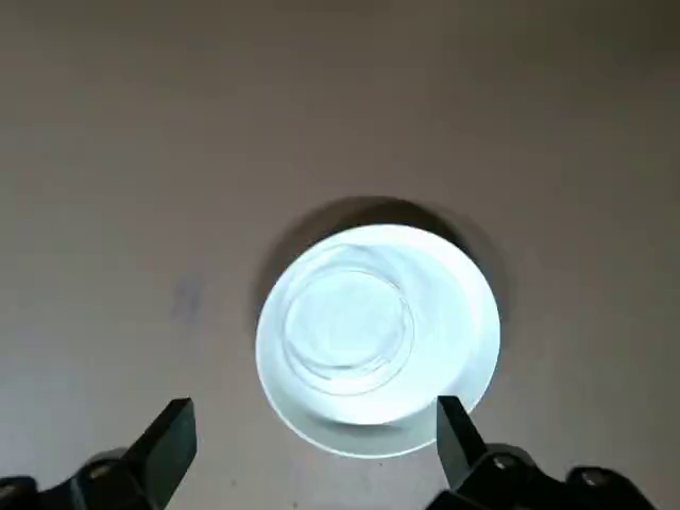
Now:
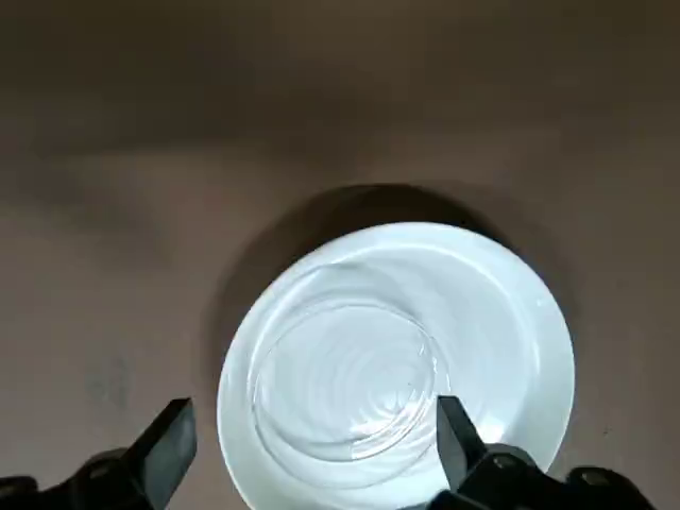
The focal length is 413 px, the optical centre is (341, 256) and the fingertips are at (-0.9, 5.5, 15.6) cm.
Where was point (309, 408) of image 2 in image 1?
[317, 340]
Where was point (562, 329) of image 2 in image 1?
[495, 316]
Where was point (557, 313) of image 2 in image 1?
[493, 305]
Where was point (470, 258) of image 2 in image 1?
[441, 258]
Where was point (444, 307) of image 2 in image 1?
[419, 286]
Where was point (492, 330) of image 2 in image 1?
[449, 309]
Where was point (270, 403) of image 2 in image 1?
[292, 332]
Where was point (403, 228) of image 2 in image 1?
[400, 229]
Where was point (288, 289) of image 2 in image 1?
[319, 255]
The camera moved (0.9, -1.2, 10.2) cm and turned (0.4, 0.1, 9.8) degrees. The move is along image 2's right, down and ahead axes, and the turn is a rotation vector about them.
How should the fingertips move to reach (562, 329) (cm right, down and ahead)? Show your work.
Match in image 1: (495, 316)
Lens distortion: small
With the camera's turn undone = (495, 316) rotated by (-0.4, -0.1, -9.8) degrees = (503, 292)
Disparity in x = 503 - 562 = -59 px
Pixels from centre = 503 - 341 = 162 px
Depth = (focal length × move right - pixels from centre × move ahead) / disparity = (413 × 0.9 - 162 × 10.2) / (-59) = (371.7 - 1652.4) / (-59) = -1280.7 / (-59) = 21.7 cm
Right of the camera = (x - centre x) × depth / focal length = (562 - 341) × 21.7 / 413 = 11.6 cm
Down from the camera = (y - centre y) × depth / focal length = (329 - 256) × 21.7 / 413 = 3.8 cm
From the fingertips = (right, down, depth) - fingertips = (11.6, 3.8, 21.7) - (-0.9, 5.5, 15.6) = (12.5, -1.7, 6.1) cm
Is that point where the fingertips would close? no
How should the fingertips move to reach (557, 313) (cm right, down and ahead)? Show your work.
Match in image 1: (493, 305)
Lens distortion: small
With the camera's turn undone = (493, 305) rotated by (-0.4, -0.1, -9.8) degrees = (499, 281)
Disparity in x = 499 - 557 = -58 px
Pixels from centre = 499 - 341 = 158 px
Depth = (focal length × move right - pixels from centre × move ahead) / disparity = (413 × 0.9 - 158 × 10.2) / (-58) = (371.7 - 1611.6) / (-58) = -1239.9 / (-58) = 21.4 cm
Right of the camera = (x - centre x) × depth / focal length = (557 - 341) × 21.4 / 413 = 11.2 cm
Down from the camera = (y - centre y) × depth / focal length = (313 - 256) × 21.4 / 413 = 3.0 cm
From the fingertips = (right, down, depth) - fingertips = (11.2, 3.0, 21.4) - (-0.9, 5.5, 15.6) = (12.1, -2.5, 5.8) cm
Is that point where the fingertips would close? no
